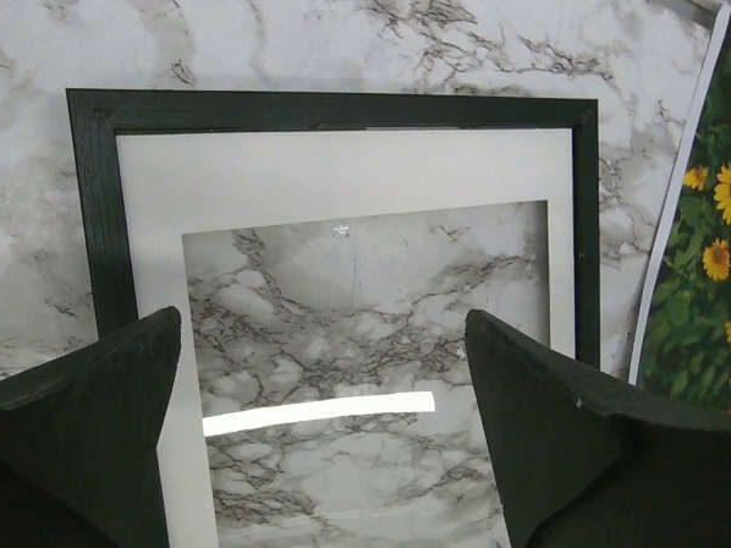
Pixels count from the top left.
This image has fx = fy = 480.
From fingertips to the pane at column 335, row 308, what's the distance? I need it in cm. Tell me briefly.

Straight-line range from the fingertips to the pane at column 335, row 308: 15.5 cm.

